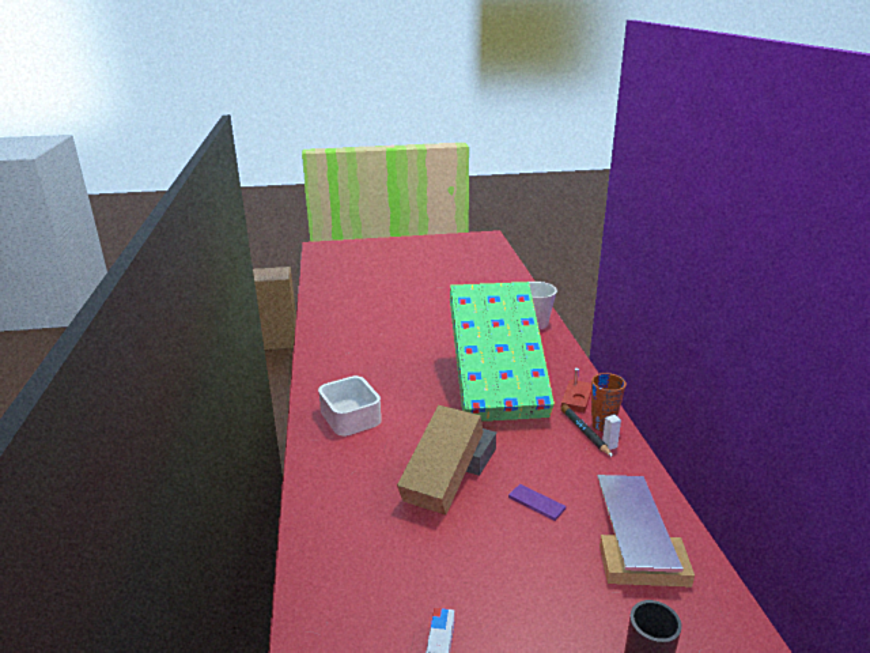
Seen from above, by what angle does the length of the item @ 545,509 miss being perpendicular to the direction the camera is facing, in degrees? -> 39
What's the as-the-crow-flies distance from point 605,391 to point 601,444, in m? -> 0.081
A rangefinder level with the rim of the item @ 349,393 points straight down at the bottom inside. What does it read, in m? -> 0.039
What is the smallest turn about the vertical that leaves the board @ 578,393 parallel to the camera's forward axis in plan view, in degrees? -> 21
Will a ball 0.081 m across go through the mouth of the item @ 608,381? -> no
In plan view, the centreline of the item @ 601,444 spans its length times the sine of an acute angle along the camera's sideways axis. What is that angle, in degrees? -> 21
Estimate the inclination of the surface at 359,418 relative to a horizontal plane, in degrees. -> 90
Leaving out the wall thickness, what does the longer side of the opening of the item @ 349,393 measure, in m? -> 0.087
